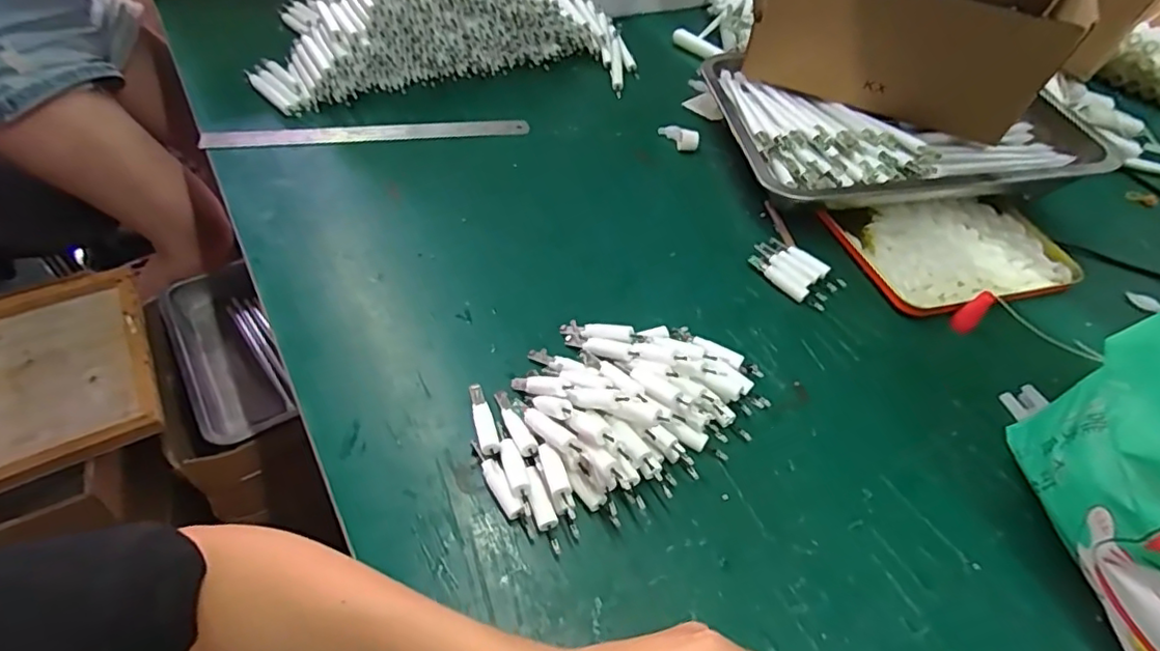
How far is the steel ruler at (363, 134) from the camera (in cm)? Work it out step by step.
Edges: (199, 141), (531, 128)
Actual span ≈ 35.4 cm
Span in the image = √((531 - 199)² + (141 - 128)²) = 332 px
Focal length ≈ 610 px
Depth = focal length · actual span / span in the image = 610 · 35.4 / 332 = 65.0 cm
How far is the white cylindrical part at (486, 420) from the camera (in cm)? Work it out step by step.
Edges: (477, 384), (492, 455)
Actual span ≈ 5.0 cm
Span in the image = √((492 - 477)² + (455 - 384)²) = 73 px
Depth = focal length · actual span / span in the image = 610 · 5.0 / 73 = 41.8 cm
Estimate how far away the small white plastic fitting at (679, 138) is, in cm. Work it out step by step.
Edges: (658, 132), (699, 143)
Actual span ≈ 4.7 cm
Span in the image = √((699 - 658)² + (143 - 132)²) = 42 px
Depth = focal length · actual span / span in the image = 610 · 4.7 / 42 = 68.3 cm
